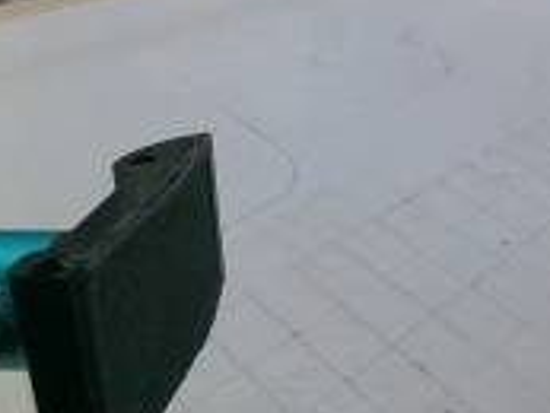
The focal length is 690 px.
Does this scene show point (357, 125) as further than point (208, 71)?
No

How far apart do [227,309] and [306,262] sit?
0.034 metres

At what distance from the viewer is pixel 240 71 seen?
37.0 cm

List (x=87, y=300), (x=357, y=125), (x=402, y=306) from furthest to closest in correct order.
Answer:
1. (x=357, y=125)
2. (x=402, y=306)
3. (x=87, y=300)

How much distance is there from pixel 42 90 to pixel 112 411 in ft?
1.004

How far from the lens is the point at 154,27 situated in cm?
41.7

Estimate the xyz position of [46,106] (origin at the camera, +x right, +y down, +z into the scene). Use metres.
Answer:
(-0.104, -0.048, 0.344)

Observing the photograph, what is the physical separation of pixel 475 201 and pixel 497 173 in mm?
25

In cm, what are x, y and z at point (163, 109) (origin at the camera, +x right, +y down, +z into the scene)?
(-5.1, -4.6, 33.9)

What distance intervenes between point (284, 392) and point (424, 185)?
4.55 inches

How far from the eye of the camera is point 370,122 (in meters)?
0.328

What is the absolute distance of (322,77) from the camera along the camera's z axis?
1.200 feet

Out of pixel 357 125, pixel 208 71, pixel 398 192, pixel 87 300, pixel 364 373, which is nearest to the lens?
pixel 87 300

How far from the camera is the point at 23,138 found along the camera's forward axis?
1.060 ft

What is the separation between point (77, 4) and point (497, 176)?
285 millimetres

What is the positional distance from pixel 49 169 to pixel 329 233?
4.72 inches

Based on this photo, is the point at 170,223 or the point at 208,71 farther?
the point at 208,71

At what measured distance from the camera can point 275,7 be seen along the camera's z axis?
43.9 cm

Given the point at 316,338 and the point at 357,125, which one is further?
the point at 357,125

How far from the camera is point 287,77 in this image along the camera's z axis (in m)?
0.366

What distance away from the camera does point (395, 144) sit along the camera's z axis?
1.026ft

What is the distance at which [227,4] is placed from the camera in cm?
44.4

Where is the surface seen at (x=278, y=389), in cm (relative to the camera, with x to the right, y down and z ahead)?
(0.2, 5.3, 21.2)
